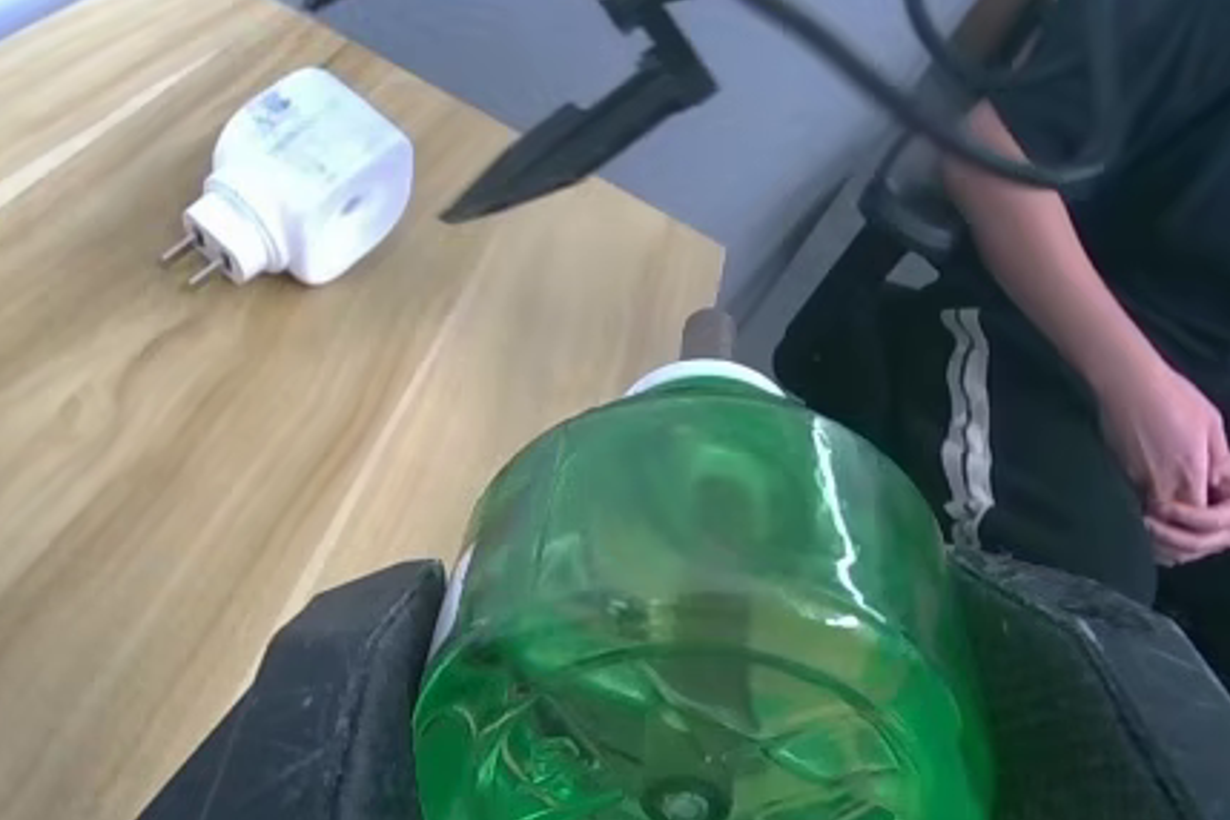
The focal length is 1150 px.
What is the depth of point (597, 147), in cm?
34.0
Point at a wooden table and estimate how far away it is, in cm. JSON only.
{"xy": [58, 557], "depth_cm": 29.0}
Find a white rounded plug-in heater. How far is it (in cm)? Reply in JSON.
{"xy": [308, 176], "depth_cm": 38.3}
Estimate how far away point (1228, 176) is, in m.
0.901
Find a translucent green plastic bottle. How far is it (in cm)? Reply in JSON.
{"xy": [692, 686], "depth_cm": 8.1}
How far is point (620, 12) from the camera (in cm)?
29.6
